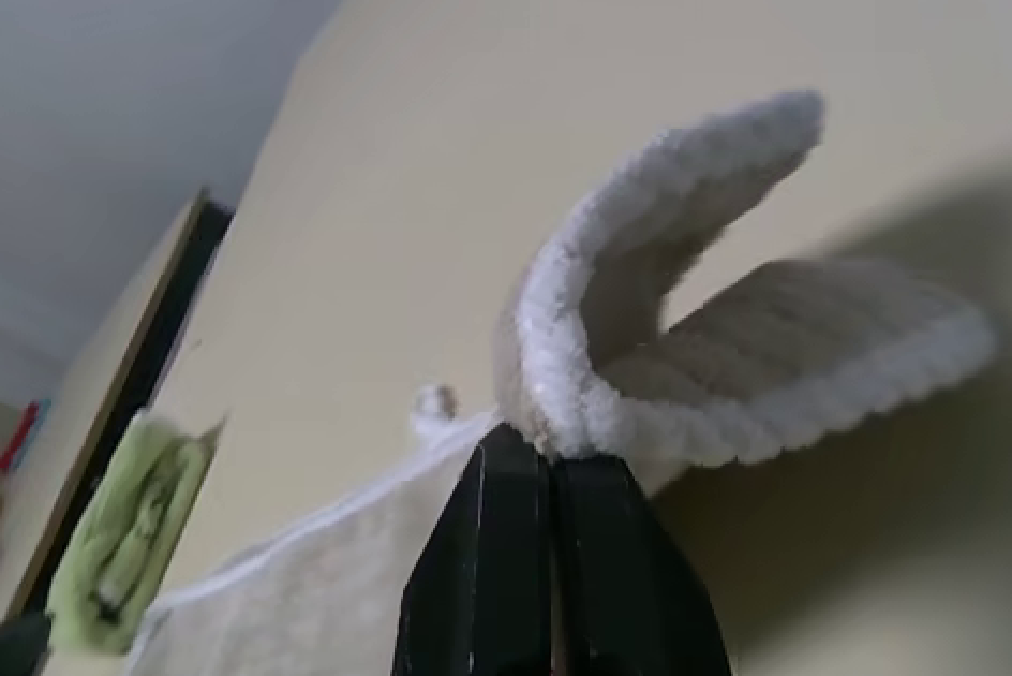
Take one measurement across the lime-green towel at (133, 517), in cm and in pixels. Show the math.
Physical span ≈ 17.3 cm
Edge pixels: (78, 649), (171, 428)
Span in the image = √((171 − 78)² + (649 − 428)²) = 240 px
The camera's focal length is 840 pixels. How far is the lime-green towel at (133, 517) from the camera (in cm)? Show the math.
Depth = focal length × physical span / span in the image = 840 × 17.3 / 240 = 60.5 cm
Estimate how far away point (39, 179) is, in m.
2.08
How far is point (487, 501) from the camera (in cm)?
10.3
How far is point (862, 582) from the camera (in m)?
0.18
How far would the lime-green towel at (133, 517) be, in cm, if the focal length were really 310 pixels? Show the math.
Depth = focal length × physical span / span in the image = 310 × 17.3 / 240 = 22.3 cm
